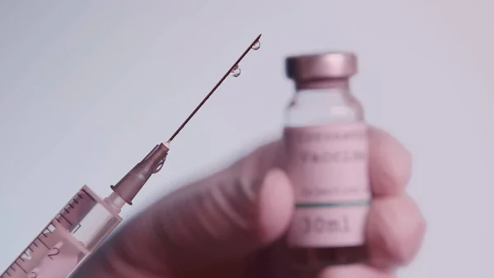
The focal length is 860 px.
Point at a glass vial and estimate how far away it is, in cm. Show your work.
Pixel: (327, 162)
Opposite edges: (322, 54), (330, 264)
Size in pixels = sqrt((330 - 322)**2 + (264 - 54)**2) = 210 px
Real size ~ 5.7 cm
Distance from the camera = focal length * real size / size in pixels = 860 * 5.7 / 210 = 23.3 cm
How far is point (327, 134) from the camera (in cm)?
23.2
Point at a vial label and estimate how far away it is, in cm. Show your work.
Pixel: (328, 185)
Opposite edges: (328, 125), (328, 246)
Size in pixels = 246 - 125 = 121 px
Real size ~ 3.3 cm
Distance from the camera = focal length * real size / size in pixels = 860 * 3.3 / 121 = 23.5 cm
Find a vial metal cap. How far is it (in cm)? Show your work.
Pixel: (321, 66)
Opposite edges: (285, 68), (356, 63)
Size in pixels = sqrt((356 - 285)**2 + (68 - 63)**2) = 71 px
Real size ~ 2.0 cm
Distance from the camera = focal length * real size / size in pixels = 860 * 2.0 / 71 = 24.2 cm
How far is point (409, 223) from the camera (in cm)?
27.3
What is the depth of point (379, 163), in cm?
27.6
